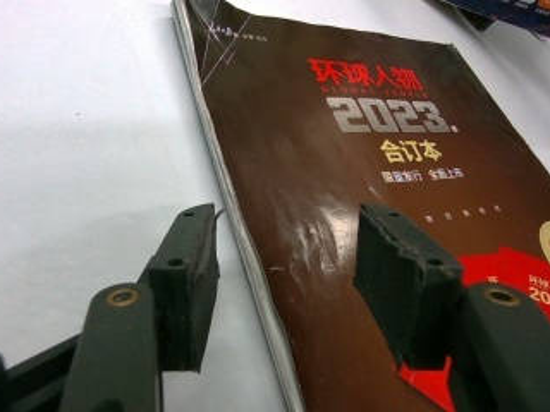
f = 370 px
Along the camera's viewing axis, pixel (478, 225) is 18.5 cm out.
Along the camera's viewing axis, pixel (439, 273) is 6.9 cm out.
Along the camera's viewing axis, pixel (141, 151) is 13.8 cm out.
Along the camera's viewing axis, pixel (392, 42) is 24.6 cm out.
